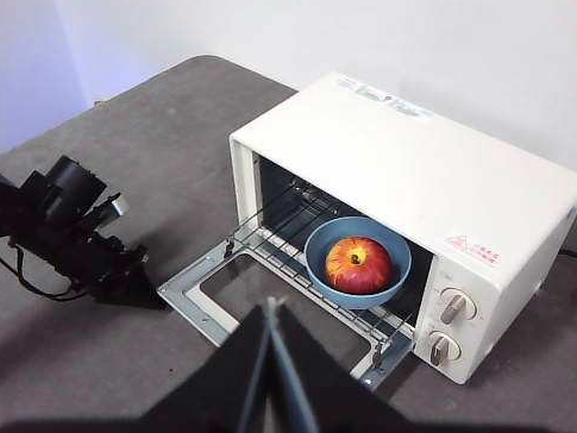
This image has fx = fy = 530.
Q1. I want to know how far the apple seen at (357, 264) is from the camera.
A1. I'd estimate 58.4 centimetres.

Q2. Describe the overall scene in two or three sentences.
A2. A white toaster oven sits on a dark grey surface with its door folded down, and a blue bowl holding a red and yellow apple rests at its opening on the wire rack. A black mechanical device, which looks like part of a robot, reaches in from the left. Dark gripper fingers show at the bottom edge, and a pale wall is behind.

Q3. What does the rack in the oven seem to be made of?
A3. Metal wire

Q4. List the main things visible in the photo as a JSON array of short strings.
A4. ["toaster oven", "bowl", "apple", "wire rack", "black mechanical device", "gripper fingers", "dark grey surface", "wall"]

